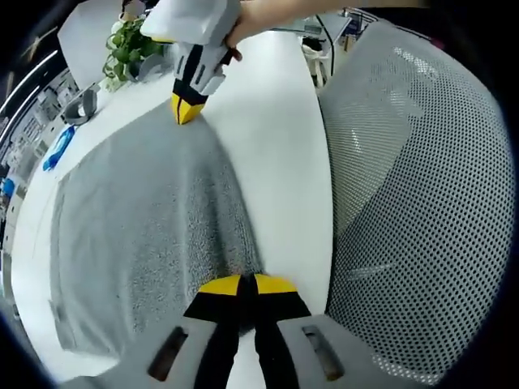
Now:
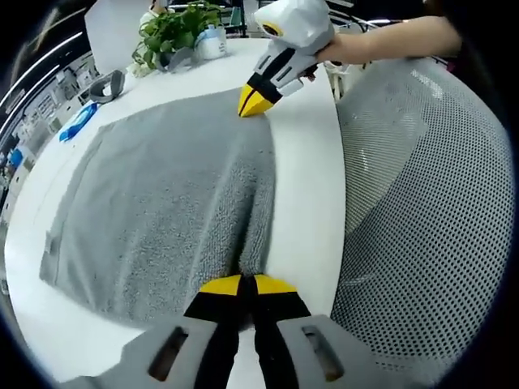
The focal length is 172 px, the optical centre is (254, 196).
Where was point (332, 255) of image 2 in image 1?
[319, 283]
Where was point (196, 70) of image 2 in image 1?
[168, 76]
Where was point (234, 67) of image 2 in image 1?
hidden
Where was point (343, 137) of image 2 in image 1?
[328, 131]
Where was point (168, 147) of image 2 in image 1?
[134, 175]
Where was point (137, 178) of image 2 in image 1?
[109, 213]
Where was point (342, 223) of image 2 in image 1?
[330, 243]
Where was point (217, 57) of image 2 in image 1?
hidden
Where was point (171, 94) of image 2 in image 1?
[140, 107]
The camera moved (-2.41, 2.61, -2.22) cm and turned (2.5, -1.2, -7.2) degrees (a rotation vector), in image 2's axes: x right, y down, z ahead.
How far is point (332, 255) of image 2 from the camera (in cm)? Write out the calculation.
In image 1: (319, 283)
Lens distortion: too large to triangulate
Depth by eye: about 13.1 cm
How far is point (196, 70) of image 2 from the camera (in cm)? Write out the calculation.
In image 1: (168, 76)
Lens distortion: too large to triangulate
Depth by eye: about 40.8 cm
